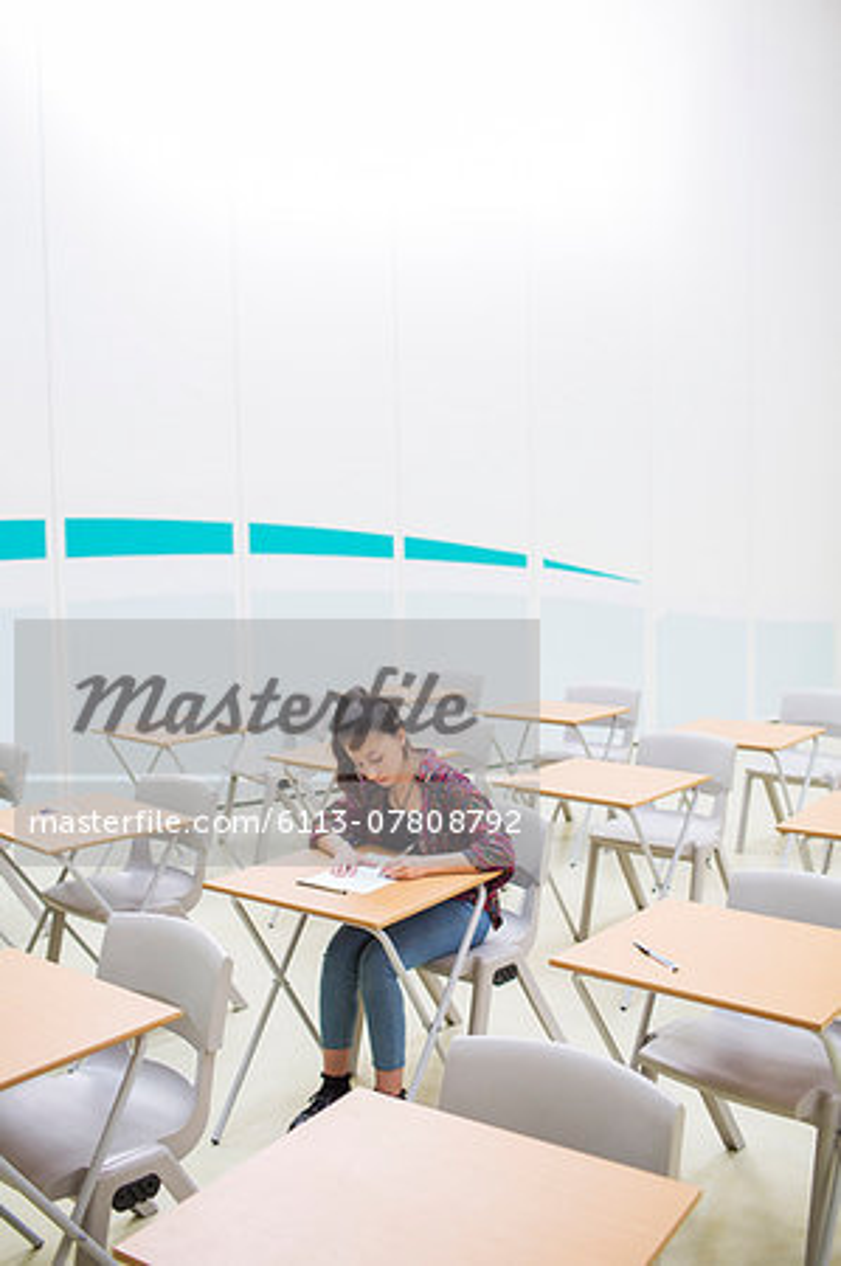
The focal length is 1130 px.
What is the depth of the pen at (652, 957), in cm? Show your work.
Edges: (632, 942), (678, 972)
Real span across the line of sight ≈ 12.0 cm
Apparent span = √((678 − 632)² + (972 − 942)²) = 55 px
Depth = focal length × real span ÷ apparent span = 1130 × 12.0 ÷ 55 = 246.5 cm
